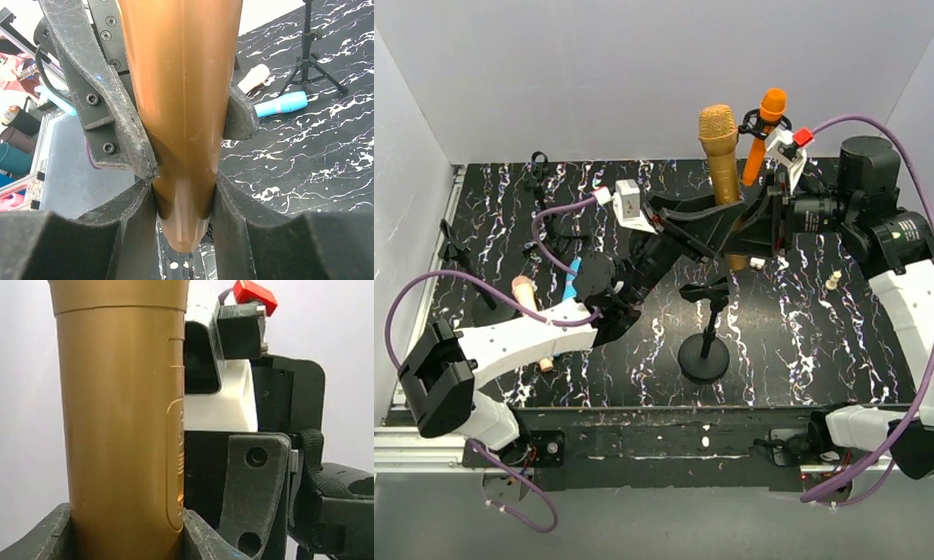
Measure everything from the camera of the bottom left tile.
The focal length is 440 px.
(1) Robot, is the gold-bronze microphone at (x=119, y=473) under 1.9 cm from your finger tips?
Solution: no
